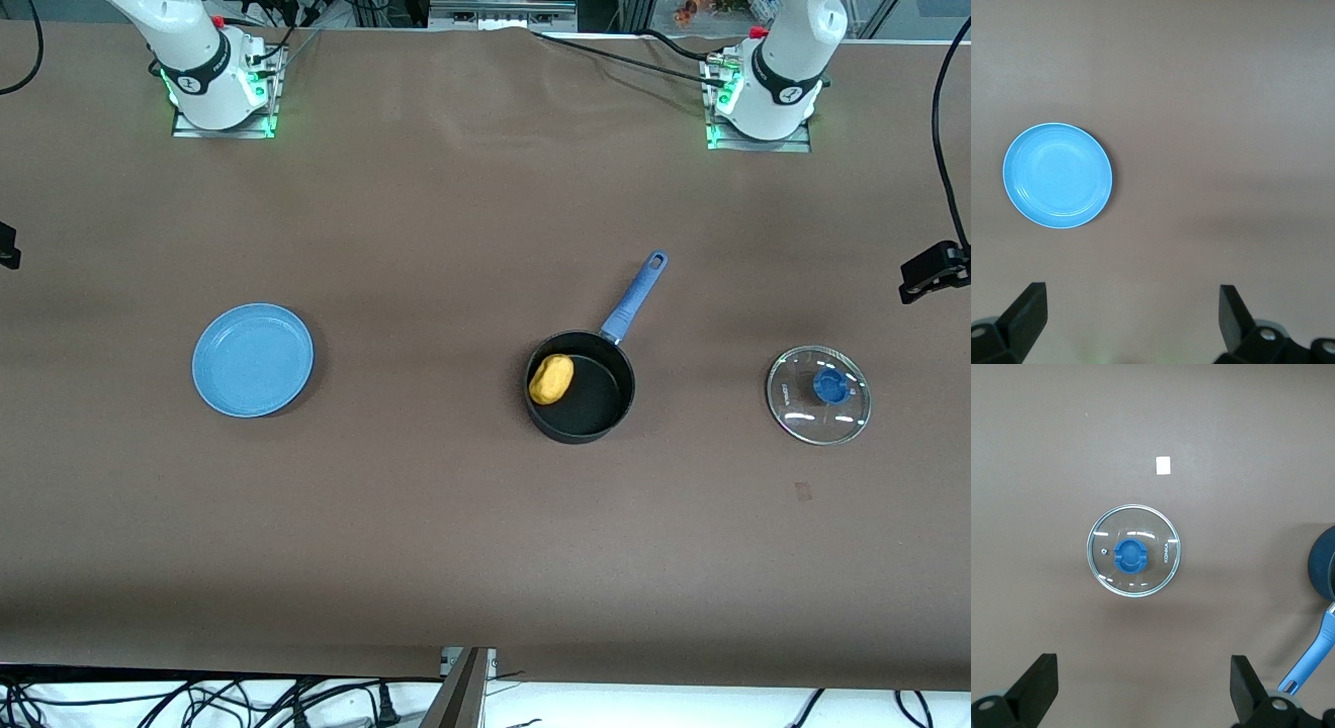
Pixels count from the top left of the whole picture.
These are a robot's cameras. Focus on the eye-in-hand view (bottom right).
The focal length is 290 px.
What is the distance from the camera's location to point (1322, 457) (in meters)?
0.509

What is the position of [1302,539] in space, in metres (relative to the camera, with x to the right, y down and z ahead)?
(0.275, -0.012, 0.527)

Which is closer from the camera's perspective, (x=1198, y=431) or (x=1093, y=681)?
(x=1198, y=431)

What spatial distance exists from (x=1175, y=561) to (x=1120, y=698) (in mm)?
303

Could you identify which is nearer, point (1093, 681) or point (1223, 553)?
point (1223, 553)

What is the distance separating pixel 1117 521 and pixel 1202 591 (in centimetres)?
20.3

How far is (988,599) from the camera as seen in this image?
1.873ft

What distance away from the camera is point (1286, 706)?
0.326 feet

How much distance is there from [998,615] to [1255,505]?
531 millimetres

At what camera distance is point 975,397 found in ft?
1.719

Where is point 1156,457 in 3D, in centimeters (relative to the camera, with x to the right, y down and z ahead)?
(0.6, -15.7, 52.3)

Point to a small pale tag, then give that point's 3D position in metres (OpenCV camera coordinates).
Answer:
(1162,466), at (0.017, -0.142, 0.524)

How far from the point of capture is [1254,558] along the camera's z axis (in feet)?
1.761

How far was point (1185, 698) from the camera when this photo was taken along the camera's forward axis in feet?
1.900

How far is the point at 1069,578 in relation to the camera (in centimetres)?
55.8

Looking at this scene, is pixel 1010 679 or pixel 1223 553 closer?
pixel 1223 553

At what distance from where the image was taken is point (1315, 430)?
503 millimetres

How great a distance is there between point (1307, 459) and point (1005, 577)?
59.6 cm
